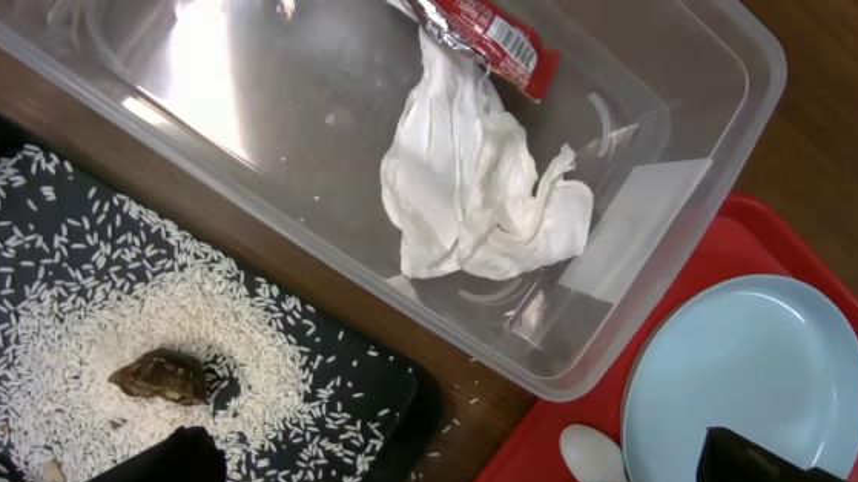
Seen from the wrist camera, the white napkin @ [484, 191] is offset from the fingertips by 13 mm right.
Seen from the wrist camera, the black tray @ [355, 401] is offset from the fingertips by 61 mm left.
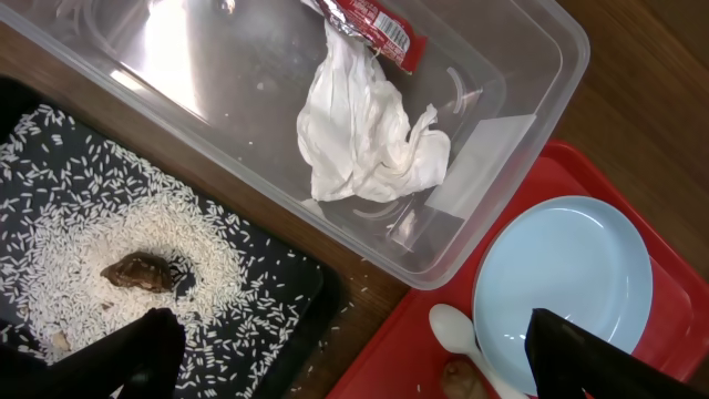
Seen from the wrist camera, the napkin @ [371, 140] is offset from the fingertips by 13 mm right.
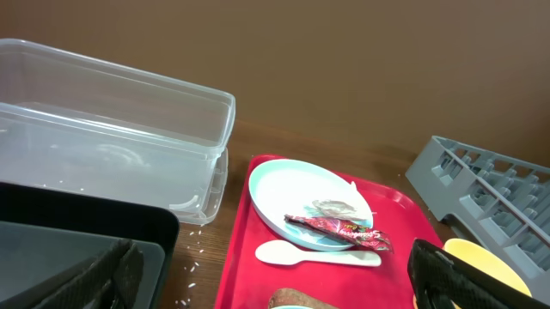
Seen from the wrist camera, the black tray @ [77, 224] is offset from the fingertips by 191 mm left.
